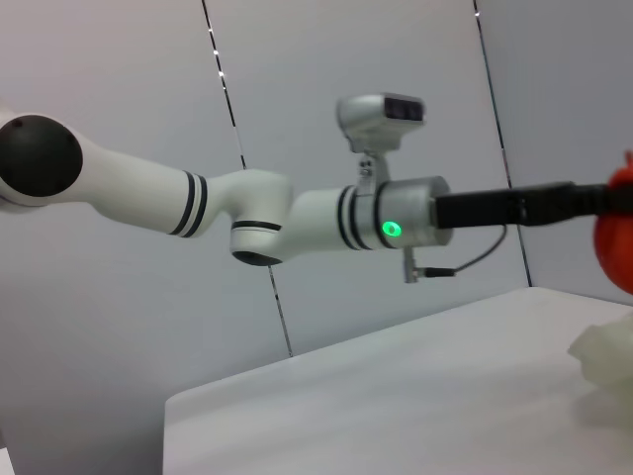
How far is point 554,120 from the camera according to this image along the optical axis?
83.5 cm

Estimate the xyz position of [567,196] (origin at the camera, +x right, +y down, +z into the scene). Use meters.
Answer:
(0.185, -0.032, 0.458)

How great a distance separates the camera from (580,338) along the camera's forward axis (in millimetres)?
557

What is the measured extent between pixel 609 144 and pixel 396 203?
0.388 m

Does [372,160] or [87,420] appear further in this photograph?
[87,420]

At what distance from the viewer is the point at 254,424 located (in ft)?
2.200

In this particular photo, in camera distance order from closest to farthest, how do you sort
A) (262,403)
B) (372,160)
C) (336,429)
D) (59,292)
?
(372,160) < (336,429) < (262,403) < (59,292)

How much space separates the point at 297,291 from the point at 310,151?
213 millimetres

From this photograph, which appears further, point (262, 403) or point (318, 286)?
point (318, 286)

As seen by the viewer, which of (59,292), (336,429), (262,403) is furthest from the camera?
(59,292)

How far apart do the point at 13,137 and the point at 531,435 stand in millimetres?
479

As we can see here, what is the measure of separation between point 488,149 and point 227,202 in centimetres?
53.7

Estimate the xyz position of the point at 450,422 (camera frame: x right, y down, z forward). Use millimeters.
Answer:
(120, 173, 568)

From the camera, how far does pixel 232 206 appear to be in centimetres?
58.0

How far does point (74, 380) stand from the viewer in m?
0.842

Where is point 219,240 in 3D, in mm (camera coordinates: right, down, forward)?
(-153, 3, 883)

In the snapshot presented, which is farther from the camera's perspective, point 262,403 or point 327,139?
point 327,139

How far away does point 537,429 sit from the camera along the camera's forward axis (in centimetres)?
51.6

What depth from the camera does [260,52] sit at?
2.884 feet

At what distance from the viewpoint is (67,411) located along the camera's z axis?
84.1 cm

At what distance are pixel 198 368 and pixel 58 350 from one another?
191mm

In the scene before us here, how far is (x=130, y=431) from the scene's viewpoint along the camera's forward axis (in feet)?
2.827

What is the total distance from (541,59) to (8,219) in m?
0.756
